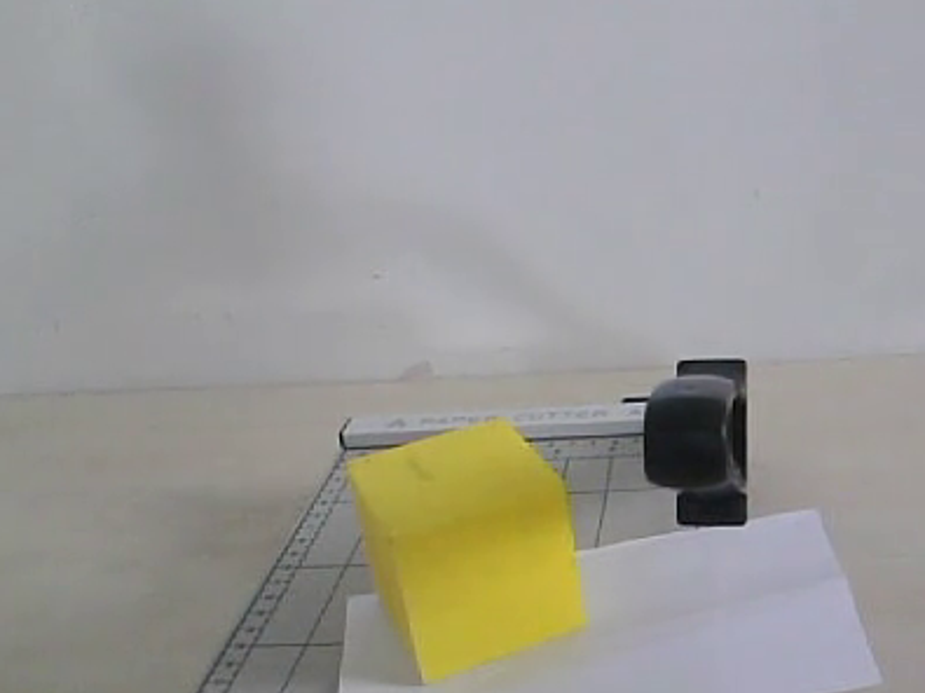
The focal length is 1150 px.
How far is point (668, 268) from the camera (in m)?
0.655
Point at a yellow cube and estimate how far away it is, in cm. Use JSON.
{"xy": [462, 511], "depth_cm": 37.3}
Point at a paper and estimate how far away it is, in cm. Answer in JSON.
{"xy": [708, 619], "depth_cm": 40.5}
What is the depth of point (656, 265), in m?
0.656
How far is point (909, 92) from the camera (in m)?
0.591
